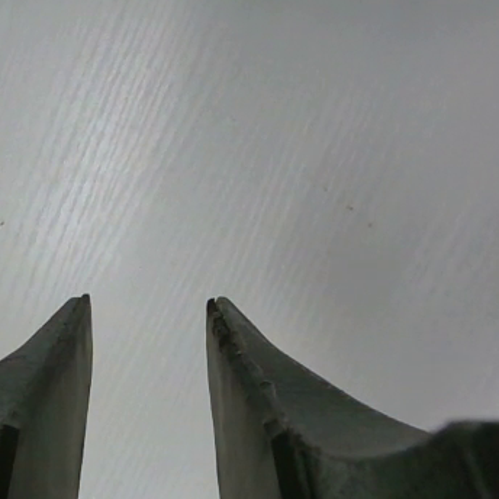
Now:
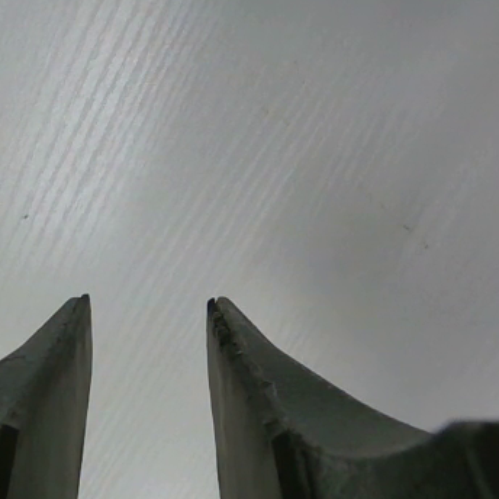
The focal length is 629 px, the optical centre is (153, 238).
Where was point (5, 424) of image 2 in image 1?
on the gripper
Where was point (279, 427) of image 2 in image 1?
on the gripper
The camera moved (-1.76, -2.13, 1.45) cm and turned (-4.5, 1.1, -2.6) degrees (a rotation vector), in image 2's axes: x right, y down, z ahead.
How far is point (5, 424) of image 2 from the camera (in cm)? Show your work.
In image 1: it moves with the camera, so can't triangulate
Depth by eye ≈ 7.6 cm
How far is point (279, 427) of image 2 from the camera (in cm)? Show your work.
In image 1: it moves with the camera, so can't triangulate
Depth by eye ≈ 7.4 cm
